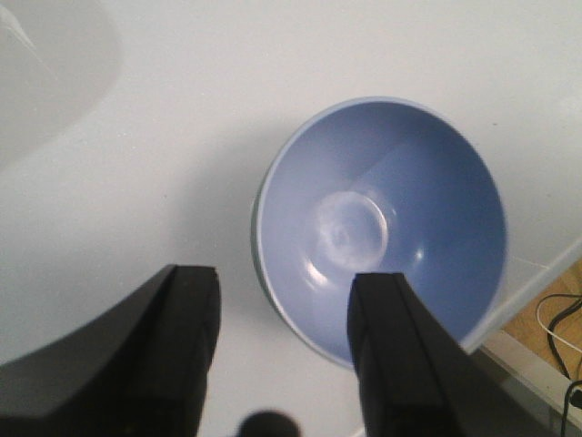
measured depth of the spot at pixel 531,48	31.8 centimetres.
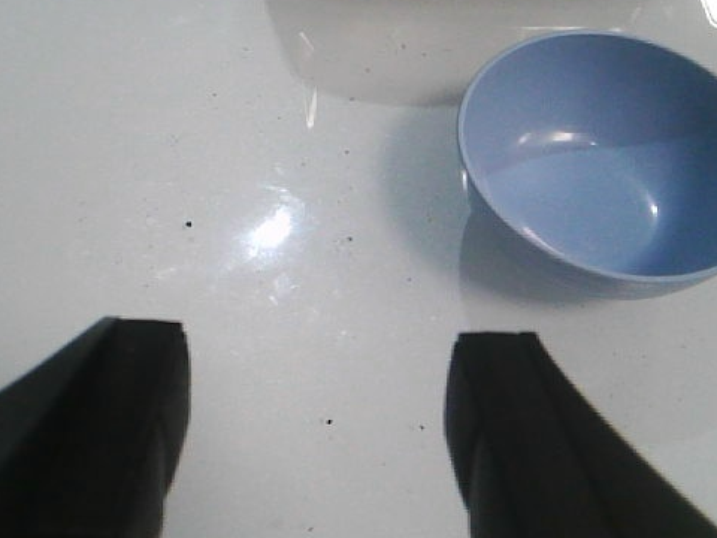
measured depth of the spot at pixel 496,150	36.3 centimetres.
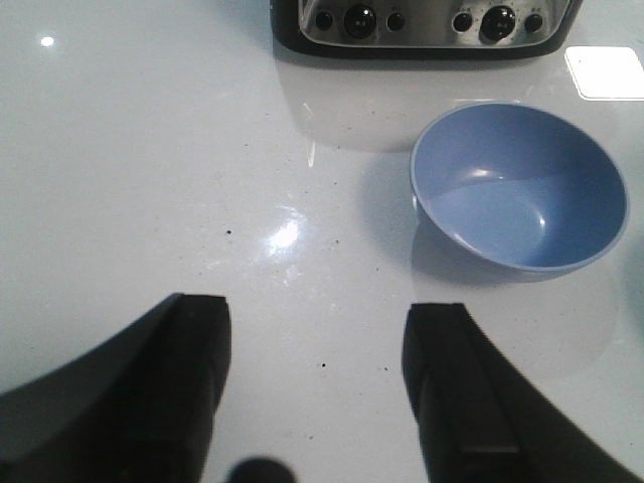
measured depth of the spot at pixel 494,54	43.0 centimetres.
